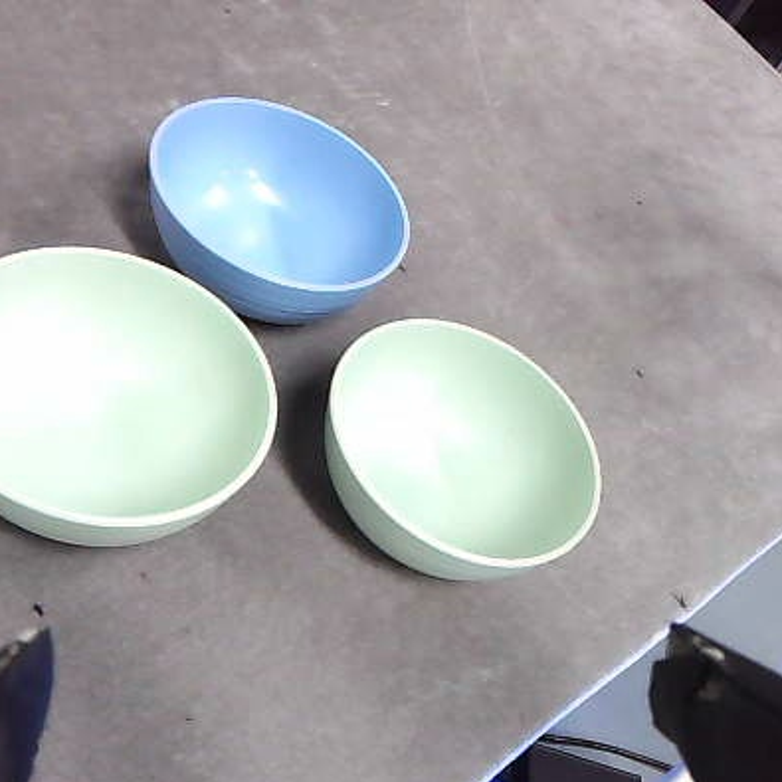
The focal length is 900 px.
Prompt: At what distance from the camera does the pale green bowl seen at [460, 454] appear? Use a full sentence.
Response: The pale green bowl seen at [460, 454] is at a depth of 48 centimeters.

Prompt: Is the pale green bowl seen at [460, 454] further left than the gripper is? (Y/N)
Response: N

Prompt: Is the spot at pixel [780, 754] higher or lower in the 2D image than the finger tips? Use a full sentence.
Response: In the 2D image, the spot at pixel [780, 754] appears lower than the finger tips.

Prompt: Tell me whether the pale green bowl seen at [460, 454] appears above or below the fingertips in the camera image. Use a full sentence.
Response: In the camera image, the pale green bowl seen at [460, 454] is above the fingertips.

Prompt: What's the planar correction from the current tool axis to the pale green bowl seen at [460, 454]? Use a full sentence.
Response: The in-plane displacement from the gripper axis to the pale green bowl seen at [460, 454] amounts to 5 centimeters right and 9 centimeters down.

